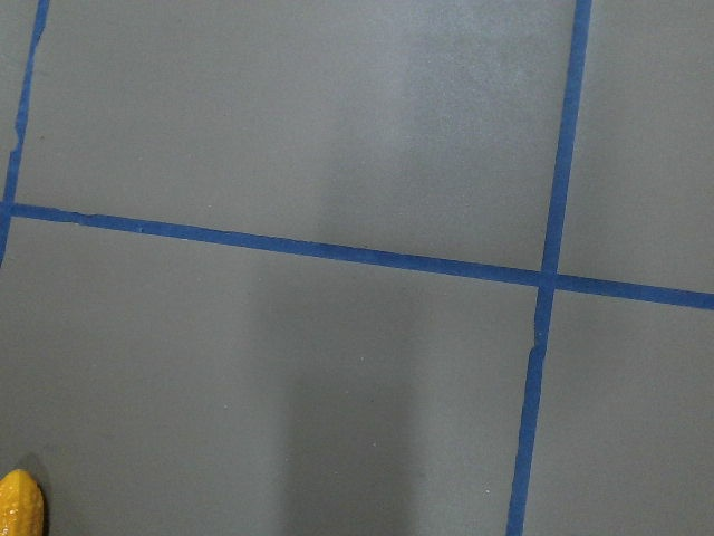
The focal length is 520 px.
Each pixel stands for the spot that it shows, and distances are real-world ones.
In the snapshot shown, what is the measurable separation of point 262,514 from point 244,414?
0.068m

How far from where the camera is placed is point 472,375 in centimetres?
33.8

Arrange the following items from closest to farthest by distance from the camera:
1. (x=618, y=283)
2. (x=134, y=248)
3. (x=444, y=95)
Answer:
(x=618, y=283) < (x=444, y=95) < (x=134, y=248)

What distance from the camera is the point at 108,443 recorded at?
1.218ft

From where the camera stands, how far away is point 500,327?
0.337 m

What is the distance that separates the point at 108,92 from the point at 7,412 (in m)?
0.252

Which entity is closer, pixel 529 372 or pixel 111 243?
pixel 529 372

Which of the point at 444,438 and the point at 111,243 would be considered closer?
the point at 444,438

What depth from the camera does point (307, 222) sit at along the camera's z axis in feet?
1.177

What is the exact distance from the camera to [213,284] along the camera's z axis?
366 millimetres

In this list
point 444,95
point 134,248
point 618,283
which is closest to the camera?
point 618,283

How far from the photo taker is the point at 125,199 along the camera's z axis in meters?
0.379

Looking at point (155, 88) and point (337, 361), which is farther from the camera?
point (155, 88)

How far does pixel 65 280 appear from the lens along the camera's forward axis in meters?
0.383

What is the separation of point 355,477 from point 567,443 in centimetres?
13.9

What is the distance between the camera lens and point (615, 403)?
0.325 meters

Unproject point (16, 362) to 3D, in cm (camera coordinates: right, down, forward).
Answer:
(-25.7, 7.2, 38.5)

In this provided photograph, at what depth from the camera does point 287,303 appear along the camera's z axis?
1.175 feet

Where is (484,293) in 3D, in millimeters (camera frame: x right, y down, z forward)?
(83, 18, 340)

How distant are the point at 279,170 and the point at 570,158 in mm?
196

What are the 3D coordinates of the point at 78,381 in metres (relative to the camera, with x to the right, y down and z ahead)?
(-0.205, 0.084, 0.377)

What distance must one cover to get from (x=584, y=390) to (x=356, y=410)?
0.483 ft

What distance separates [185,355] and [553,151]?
288 mm
